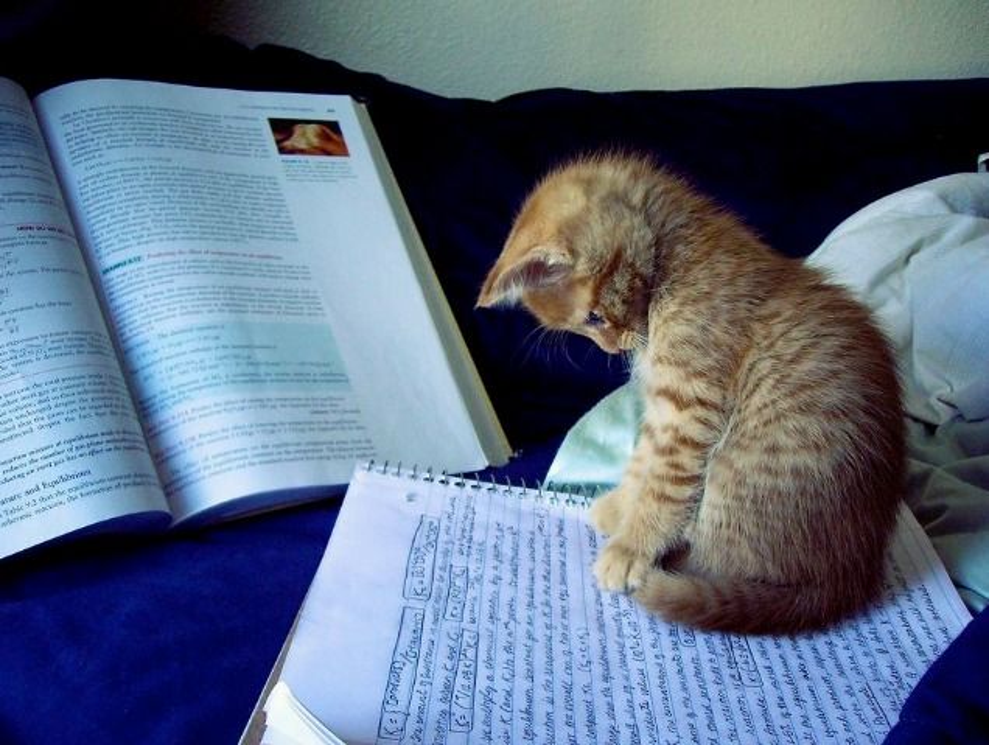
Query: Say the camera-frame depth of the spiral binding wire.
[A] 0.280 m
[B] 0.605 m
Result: [B]
